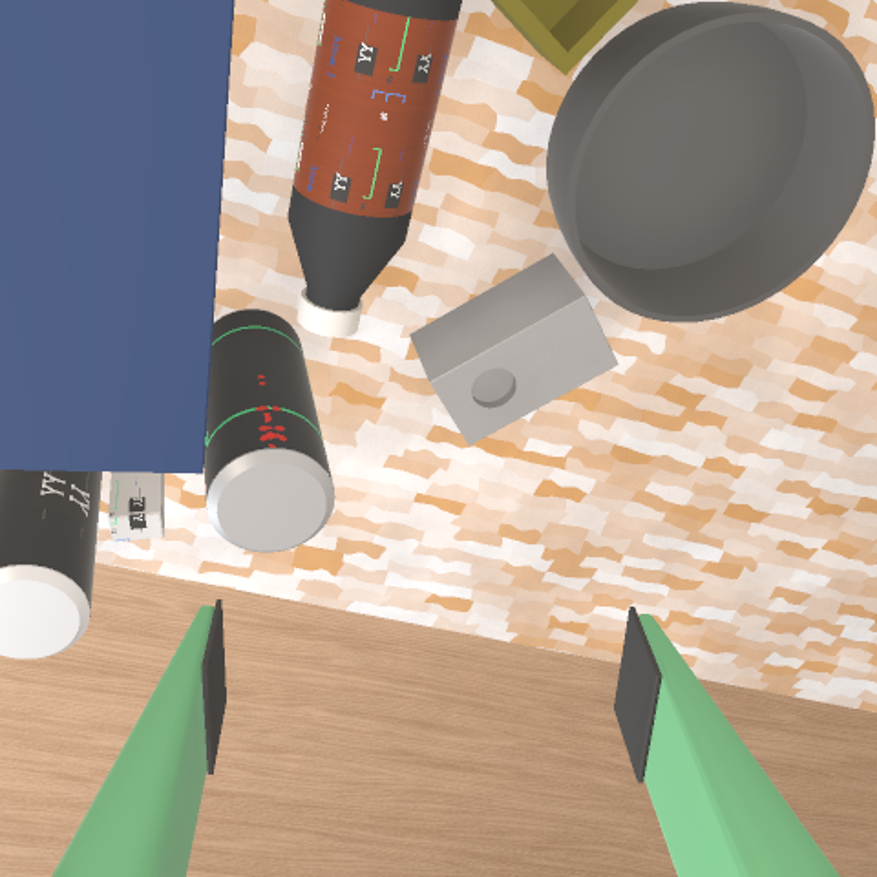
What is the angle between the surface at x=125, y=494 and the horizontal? 90 deg.
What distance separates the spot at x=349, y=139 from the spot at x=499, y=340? 5 in.
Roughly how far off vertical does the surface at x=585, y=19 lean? 1 deg.
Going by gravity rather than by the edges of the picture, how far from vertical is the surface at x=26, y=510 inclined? 0 deg.
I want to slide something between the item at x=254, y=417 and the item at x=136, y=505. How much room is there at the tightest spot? 2 in.
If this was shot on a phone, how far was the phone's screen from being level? 36 deg.
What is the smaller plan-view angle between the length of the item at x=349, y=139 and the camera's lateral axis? 76 deg.
